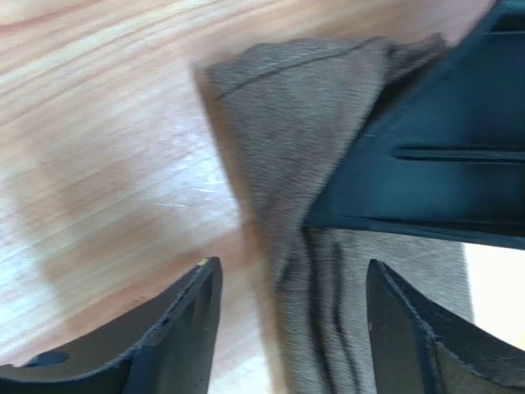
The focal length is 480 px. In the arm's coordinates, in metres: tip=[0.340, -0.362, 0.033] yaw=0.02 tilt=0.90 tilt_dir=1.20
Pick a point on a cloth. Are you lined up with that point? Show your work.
Cloth: at (297, 89)
Spot straight below the gripper: (269, 263)
Gap right in the image ≈ 0.004 m
Gap up in the image ≈ 0.059 m
Image right, in the arm's axes = (cos(yaw), sin(yaw)) = (cos(0.02), sin(0.02)) = (1.000, 0.020)
Image up, in the arm's axes = (-sin(yaw), cos(yaw)) = (-0.020, 1.000)
Move = gap right × image right + gap up × image up = 0.004 × (1.000, 0.020) + 0.059 × (-0.020, 1.000) = (0.003, 0.059) m
Target = tip + move = (0.340, -0.362) + (0.003, 0.059) = (0.343, -0.303) m
Distance to move = √(0.003² + 0.059²) = 0.059 m
Lined up (within 0.02 m)? 0.059 ≥ 0.02, so no
